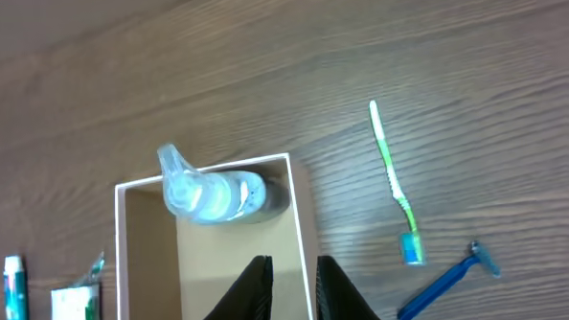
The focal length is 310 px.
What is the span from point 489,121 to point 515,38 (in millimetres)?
102

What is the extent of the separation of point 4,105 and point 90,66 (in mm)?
177

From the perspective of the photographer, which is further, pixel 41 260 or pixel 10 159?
pixel 10 159

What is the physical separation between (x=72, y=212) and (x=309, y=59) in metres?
0.40

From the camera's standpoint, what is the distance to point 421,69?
1.202 feet

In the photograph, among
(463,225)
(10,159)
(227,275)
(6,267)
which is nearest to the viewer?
(463,225)

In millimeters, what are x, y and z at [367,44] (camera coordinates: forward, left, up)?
(388, -104, 145)

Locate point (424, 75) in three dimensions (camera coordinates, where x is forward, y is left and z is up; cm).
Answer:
(36.4, -16.6, 10.0)

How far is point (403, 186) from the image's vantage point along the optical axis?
34.8 cm

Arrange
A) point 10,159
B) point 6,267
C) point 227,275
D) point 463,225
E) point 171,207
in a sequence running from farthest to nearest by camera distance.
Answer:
point 10,159 > point 6,267 > point 227,275 > point 463,225 > point 171,207

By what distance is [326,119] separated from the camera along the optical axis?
38.4 cm

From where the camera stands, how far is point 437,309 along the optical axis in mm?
317

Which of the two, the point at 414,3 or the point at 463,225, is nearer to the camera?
the point at 463,225

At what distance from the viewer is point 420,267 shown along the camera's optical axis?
328mm

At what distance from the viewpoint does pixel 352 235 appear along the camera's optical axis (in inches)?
13.84

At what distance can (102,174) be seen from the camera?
1.480 ft

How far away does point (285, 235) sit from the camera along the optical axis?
14.56 inches

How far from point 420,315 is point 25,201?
571mm

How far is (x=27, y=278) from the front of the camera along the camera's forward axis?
45.0cm

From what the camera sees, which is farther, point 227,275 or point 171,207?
point 227,275

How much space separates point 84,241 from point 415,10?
1.770ft

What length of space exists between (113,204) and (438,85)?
452mm

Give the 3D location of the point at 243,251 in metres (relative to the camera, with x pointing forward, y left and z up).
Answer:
(0.379, 0.049, -0.111)
